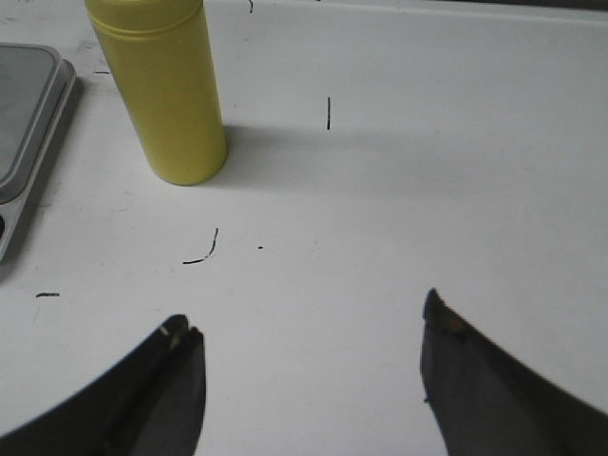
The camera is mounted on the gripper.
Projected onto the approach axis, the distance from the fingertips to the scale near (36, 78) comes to 28.7 cm.
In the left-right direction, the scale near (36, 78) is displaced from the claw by 21.4 cm to the left.
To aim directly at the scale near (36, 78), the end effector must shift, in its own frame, up.
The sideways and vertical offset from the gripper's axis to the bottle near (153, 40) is 8.3 cm to the left and 7.1 cm up.
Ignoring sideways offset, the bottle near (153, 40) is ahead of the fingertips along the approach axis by 16.8 cm.
